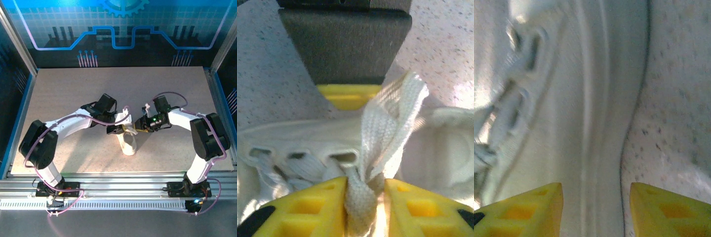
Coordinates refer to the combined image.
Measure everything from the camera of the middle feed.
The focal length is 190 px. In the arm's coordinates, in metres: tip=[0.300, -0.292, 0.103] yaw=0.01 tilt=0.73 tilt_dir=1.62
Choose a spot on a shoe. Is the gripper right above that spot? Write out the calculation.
Shoe: pixel (462, 153)
Going straight down, the gripper lands at: (365, 188)
Offset right in the picture: about 0.083 m
Offset up in the picture: about 0.023 m
Picture right, in the arm's axes = (cos(yaw), sin(yaw)) = (cos(0.01), sin(0.01)) = (1.000, 0.010)
Picture up, in the arm's axes = (-sin(yaw), cos(yaw)) = (-0.010, 1.000)
Move = offset right * picture right + offset up * picture up = 0.083 * (1.000, 0.010) + 0.023 * (-0.010, 1.000) = (0.083, 0.024) m
New position = tip + move = (0.300, -0.292) + (0.083, 0.024) = (0.383, -0.268) m
Distance to move = sqrt(0.083^2 + 0.024^2) = 0.086 m
Lined up (within 0.02 m)? 0.086 >= 0.02, so no
